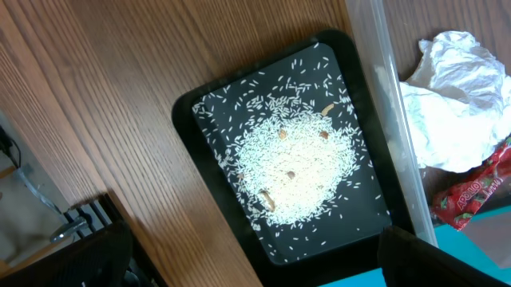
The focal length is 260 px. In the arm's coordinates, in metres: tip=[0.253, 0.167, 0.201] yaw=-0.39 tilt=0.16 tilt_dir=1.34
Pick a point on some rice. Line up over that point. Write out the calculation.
Rice: pixel (291, 163)
Where the gripper would land: (260, 120)
Gap right in the image ≈ 0.038 m
Gap up in the image ≈ -0.049 m
Image right, in the arm's axes = (cos(yaw), sin(yaw)) = (cos(-0.39), sin(-0.39)) = (0.925, -0.380)
Image up, in the arm's axes = (-sin(yaw), cos(yaw)) = (0.380, 0.925)
Move = gap right · image right + gap up · image up = 0.038 · (0.925, -0.380) + (-0.049) · (0.380, 0.925) = (0.017, -0.060) m
Goal = tip + move = (0.253, 0.167) + (0.017, -0.060) = (0.270, 0.107) m
Distance to move = √(0.017² + (-0.060)²) = 0.062 m
Lined up to begin with (within 0.02 m)? 0.062 ≥ 0.02, so no
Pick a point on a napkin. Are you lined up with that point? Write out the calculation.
Napkin: pixel (451, 95)
Where the gripper would land: (260, 120)
Gap right in the image ≈ 0.167 m
Gap up in the image ≈ 0.037 m
Image right, in the arm's axes = (cos(yaw), sin(yaw)) = (cos(-0.39), sin(-0.39)) = (0.925, -0.380)
Image up, in the arm's axes = (-sin(yaw), cos(yaw)) = (0.380, 0.925)
Move = gap right · image right + gap up · image up = 0.167 · (0.925, -0.380) + 0.037 · (0.380, 0.925) = (0.169, -0.029) m
Goal = tip + move = (0.253, 0.167) + (0.169, -0.029) = (0.422, 0.138) m
Distance to move = √(0.169² + (-0.029)²) = 0.171 m
Lined up (within 0.02 m)? 0.171 ≥ 0.02, so no
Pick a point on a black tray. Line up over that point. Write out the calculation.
Black tray: pixel (200, 119)
Where the gripper would land: (260, 120)
Gap right in the image ≈ -0.070 m
Gap up in the image ≈ -0.001 m
Image right, in the arm's axes = (cos(yaw), sin(yaw)) = (cos(-0.39), sin(-0.39)) = (0.925, -0.380)
Image up, in the arm's axes = (-sin(yaw), cos(yaw)) = (0.380, 0.925)
Move = gap right · image right + gap up · image up = -0.070 · (0.925, -0.380) + (-0.001) · (0.380, 0.925) = (-0.065, 0.026) m
Goal = tip + move = (0.253, 0.167) + (-0.065, 0.026) = (0.188, 0.193) m
Distance to move = √((-0.065)² + 0.026²) = 0.070 m
Lined up to begin with (within 0.02 m)? 0.070 ≥ 0.02, so no
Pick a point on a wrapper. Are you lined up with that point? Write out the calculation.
Wrapper: pixel (471, 195)
Where the gripper would land: (260, 120)
Gap right in the image ≈ 0.221 m
Gap up in the image ≈ -0.066 m
Image right, in the arm's axes = (cos(yaw), sin(yaw)) = (cos(-0.39), sin(-0.39)) = (0.925, -0.380)
Image up, in the arm's axes = (-sin(yaw), cos(yaw)) = (0.380, 0.925)
Move = gap right · image right + gap up · image up = 0.221 · (0.925, -0.380) + (-0.066) · (0.380, 0.925) = (0.179, -0.145) m
Goal = tip + move = (0.253, 0.167) + (0.179, -0.145) = (0.432, 0.022) m
Distance to move = √(0.179² + (-0.145)²) = 0.230 m
Lined up (within 0.02 m)? 0.230 ≥ 0.02, so no
